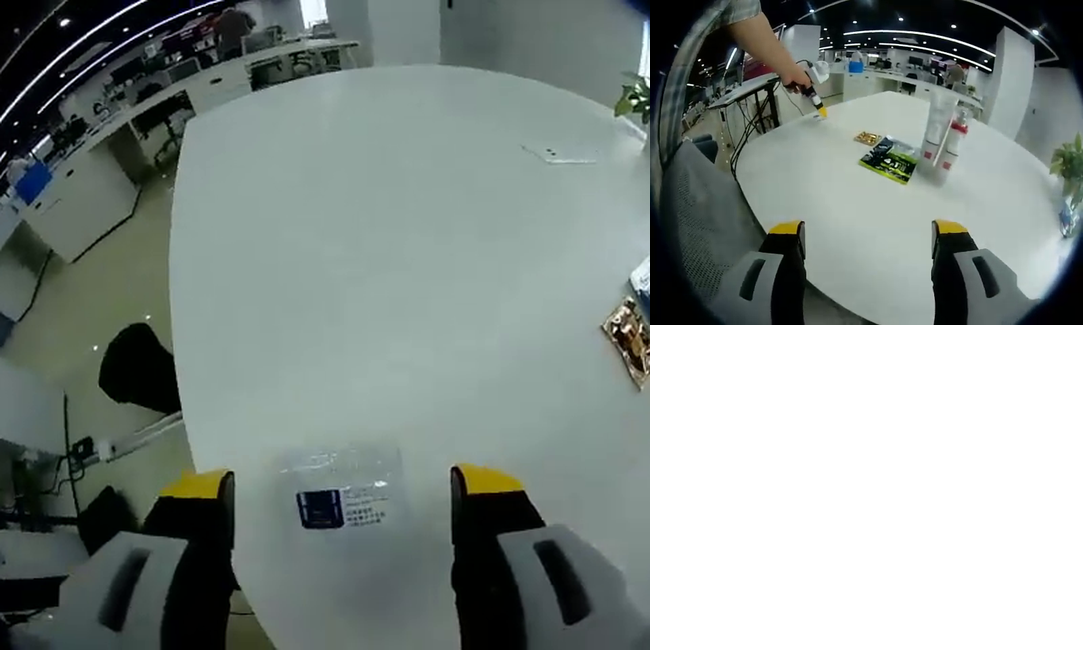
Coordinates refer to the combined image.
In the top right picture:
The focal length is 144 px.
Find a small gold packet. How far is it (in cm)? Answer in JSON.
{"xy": [867, 138], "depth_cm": 42.4}
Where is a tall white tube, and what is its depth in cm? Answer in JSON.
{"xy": [939, 122], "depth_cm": 25.2}
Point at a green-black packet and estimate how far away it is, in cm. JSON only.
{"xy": [888, 161], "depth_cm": 34.2}
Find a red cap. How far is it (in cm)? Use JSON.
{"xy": [959, 127], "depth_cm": 23.5}
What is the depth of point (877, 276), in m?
0.146
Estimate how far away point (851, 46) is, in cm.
449.3
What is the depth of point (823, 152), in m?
0.357
